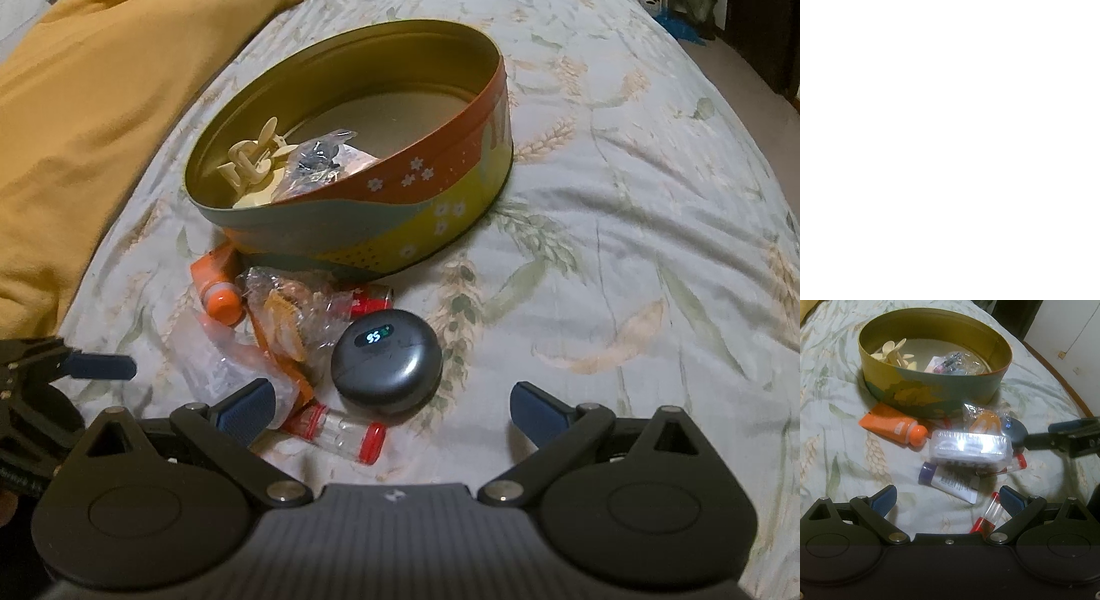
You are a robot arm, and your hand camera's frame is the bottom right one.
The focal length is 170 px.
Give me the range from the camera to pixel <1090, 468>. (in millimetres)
It's about 288 mm away.
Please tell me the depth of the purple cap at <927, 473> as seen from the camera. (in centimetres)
The depth is 20.1 cm.
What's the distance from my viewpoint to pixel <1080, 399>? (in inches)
Around 62.1 in.
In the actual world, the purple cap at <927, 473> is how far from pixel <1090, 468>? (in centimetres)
Around 35.0 cm, point to point.
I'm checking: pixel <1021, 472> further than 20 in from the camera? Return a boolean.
false
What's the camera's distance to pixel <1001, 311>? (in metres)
Roughly 2.133 m from the viewpoint.
